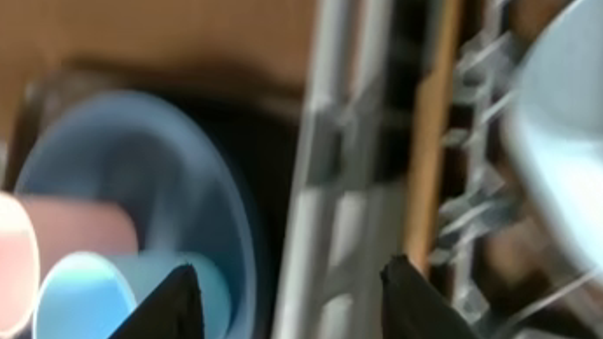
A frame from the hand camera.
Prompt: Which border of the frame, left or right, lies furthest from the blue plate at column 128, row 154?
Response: right

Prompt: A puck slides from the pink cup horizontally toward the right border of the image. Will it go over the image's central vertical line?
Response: yes

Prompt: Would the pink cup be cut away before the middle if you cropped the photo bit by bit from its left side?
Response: yes

